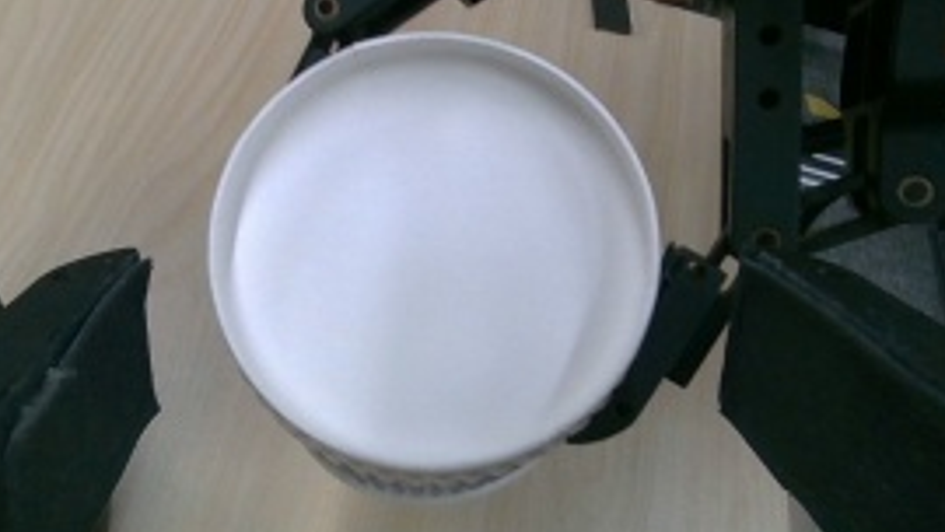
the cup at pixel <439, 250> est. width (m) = 0.057
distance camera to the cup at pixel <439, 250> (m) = 0.098
